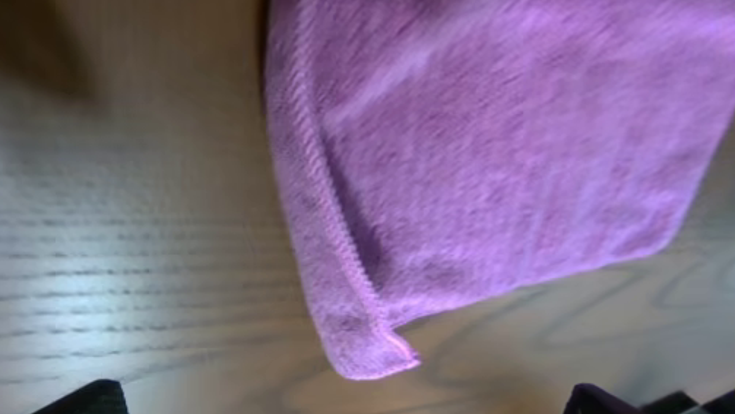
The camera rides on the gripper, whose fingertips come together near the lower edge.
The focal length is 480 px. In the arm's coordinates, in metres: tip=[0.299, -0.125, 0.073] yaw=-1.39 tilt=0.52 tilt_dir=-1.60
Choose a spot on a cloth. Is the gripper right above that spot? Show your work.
Cloth: at (503, 106)
Spot straight below the gripper: (210, 216)
Gap right in the picture ≈ 0.124 m
Gap up in the picture ≈ 0.022 m
Picture right, in the arm's axes = (cos(yaw), sin(yaw)) = (cos(-1.39), sin(-1.39)) = (0.180, -0.984)
Picture up, in the arm's axes = (-sin(yaw), cos(yaw)) = (0.984, 0.180)
Move = gap right · picture right + gap up · picture up = 0.124 · (0.180, -0.984) + 0.022 · (0.984, 0.180) = (0.044, -0.118) m
New position = tip + move = (0.299, -0.125) + (0.044, -0.118) = (0.343, -0.243) m
Distance to move = √(0.044² + (-0.118)²) = 0.126 m
Lined up (within 0.02 m)? 0.126 ≥ 0.02, so no
